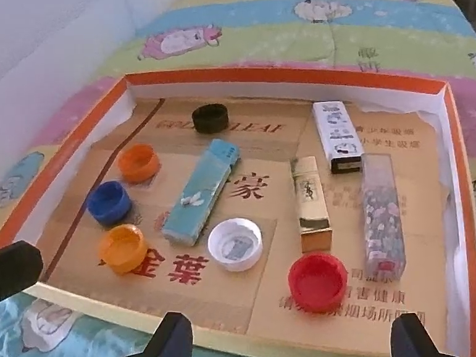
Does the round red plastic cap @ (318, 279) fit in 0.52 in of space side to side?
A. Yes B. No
B
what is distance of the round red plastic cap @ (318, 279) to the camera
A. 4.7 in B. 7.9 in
B
